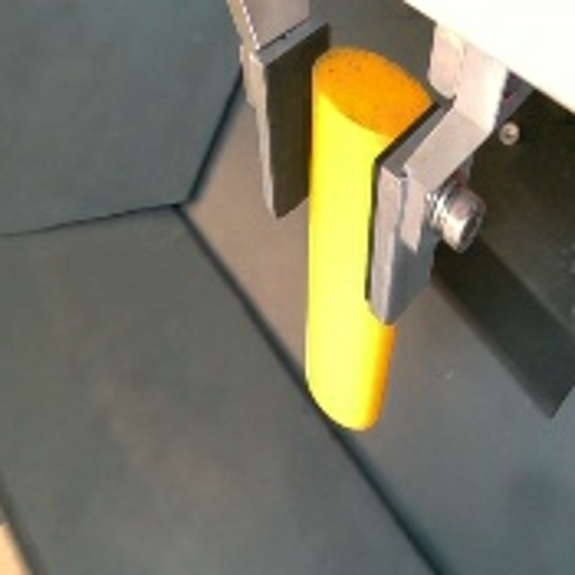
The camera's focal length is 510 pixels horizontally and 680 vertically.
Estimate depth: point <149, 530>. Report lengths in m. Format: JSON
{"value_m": 0.353}
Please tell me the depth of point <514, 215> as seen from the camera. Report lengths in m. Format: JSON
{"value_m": 0.300}
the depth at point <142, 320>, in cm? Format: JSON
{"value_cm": 41.9}
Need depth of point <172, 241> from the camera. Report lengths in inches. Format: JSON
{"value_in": 17.7}
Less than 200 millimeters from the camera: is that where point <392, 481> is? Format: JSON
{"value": false}
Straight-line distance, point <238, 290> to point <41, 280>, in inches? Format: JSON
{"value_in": 6.5}
